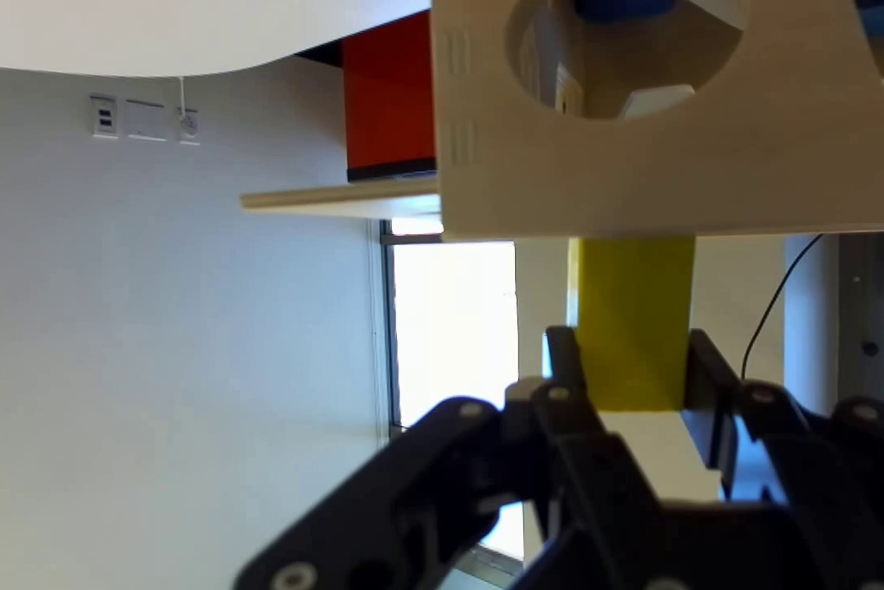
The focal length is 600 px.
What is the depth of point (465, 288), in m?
2.59
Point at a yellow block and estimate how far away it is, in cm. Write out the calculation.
Location: (629, 273)
Endpoints: (570, 320), (689, 325)
Span in pixels = √((689 − 570)² + (325 − 320)²) = 119 px
Physical span ≈ 3.0 cm
Depth = focal length × physical span ÷ span in pixels = 600 × 3.0 ÷ 119 = 15.1 cm
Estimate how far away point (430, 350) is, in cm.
273.8
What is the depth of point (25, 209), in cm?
169.1
